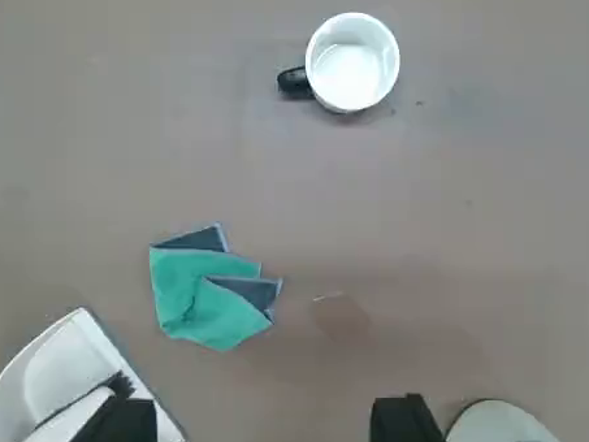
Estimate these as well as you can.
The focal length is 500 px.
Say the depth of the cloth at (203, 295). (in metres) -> Approx. 0.62 m.
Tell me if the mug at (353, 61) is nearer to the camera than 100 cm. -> Yes.
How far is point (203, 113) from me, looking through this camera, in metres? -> Approx. 0.61 m.
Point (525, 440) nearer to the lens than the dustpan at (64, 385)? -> Yes.
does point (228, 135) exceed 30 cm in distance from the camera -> Yes.
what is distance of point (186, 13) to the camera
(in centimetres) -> Approx. 59 cm.
